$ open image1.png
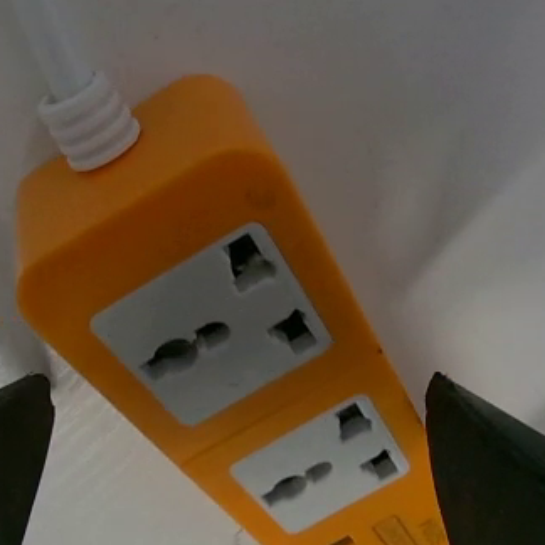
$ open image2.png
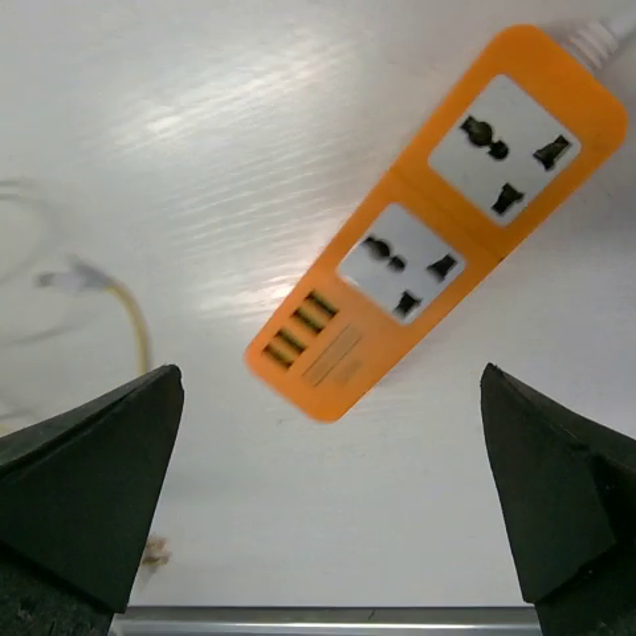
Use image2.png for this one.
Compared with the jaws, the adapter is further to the right in the image.
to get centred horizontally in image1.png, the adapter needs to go right.
